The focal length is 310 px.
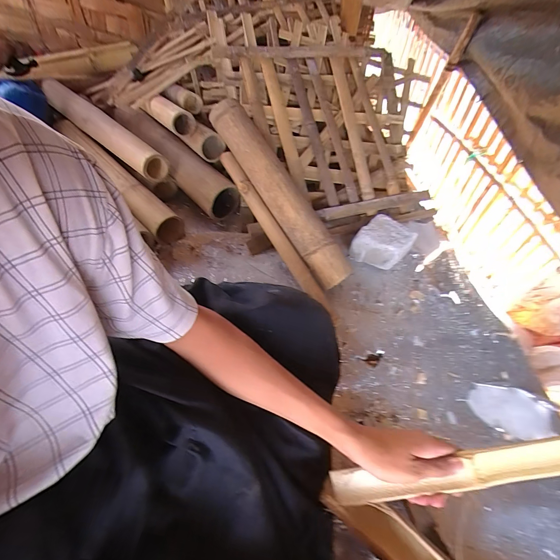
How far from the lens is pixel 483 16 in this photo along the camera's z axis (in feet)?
4.931

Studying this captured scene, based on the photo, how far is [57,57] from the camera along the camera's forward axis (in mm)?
987

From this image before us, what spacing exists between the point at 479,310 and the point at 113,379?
2.606 ft

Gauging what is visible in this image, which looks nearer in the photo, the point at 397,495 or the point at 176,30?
the point at 397,495

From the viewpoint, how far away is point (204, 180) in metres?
0.771

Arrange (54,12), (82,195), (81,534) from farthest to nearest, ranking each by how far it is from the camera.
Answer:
1. (54,12)
2. (81,534)
3. (82,195)

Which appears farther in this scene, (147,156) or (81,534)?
(147,156)

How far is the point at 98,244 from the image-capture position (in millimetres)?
267

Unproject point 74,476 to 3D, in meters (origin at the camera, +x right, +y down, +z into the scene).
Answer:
(-0.201, 0.193, 0.312)

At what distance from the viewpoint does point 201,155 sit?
0.823 m

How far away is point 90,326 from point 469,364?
0.708 m

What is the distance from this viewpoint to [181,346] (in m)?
0.433

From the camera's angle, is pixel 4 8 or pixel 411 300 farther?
pixel 4 8

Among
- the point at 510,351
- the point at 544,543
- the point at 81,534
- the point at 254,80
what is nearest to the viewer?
the point at 81,534

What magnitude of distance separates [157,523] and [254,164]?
0.663 metres

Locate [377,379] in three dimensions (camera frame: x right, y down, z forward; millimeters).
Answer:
(199, 201, 625)

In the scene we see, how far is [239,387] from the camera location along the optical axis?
0.434m

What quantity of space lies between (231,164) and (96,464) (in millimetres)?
669

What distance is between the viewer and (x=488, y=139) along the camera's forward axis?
156.5 cm

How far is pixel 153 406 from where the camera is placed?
384 millimetres

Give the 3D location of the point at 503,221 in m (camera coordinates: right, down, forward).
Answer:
(1.113, -0.290, 1.505)

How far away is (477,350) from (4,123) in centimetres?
82.5

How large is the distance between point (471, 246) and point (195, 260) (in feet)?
5.508
